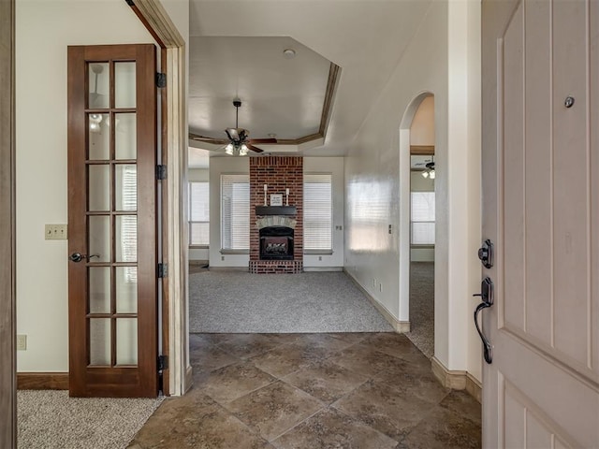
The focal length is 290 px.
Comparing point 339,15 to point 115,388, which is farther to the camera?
point 339,15

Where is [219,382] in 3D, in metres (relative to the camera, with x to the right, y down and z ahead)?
(-0.58, 1.14, 2.11)

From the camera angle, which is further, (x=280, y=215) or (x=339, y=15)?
(x=280, y=215)

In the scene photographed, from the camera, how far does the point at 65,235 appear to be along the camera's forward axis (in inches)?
80.7

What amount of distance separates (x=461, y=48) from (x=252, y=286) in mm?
4535

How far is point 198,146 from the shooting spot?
607 centimetres

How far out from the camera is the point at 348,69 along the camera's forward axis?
3.07 metres

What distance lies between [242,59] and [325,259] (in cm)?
489

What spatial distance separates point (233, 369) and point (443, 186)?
6.89 feet

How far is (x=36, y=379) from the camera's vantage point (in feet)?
6.69

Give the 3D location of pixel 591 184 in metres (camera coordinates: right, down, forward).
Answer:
(0.57, -0.08, 0.57)

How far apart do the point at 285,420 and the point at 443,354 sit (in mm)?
1186

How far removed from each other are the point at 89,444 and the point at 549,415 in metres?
2.00

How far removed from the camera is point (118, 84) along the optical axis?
1.98 meters

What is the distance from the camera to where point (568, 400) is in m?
0.61

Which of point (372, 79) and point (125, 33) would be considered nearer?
point (125, 33)

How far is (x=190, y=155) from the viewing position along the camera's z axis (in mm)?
6961

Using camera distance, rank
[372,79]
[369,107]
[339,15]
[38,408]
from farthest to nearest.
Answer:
[369,107] > [372,79] > [339,15] > [38,408]

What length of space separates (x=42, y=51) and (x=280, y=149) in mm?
4620

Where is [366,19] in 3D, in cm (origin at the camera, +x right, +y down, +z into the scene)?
(53, -162, 230)

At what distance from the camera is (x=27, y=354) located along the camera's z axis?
2062mm

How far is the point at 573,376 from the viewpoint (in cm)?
60

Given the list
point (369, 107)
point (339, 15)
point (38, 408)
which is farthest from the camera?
point (369, 107)
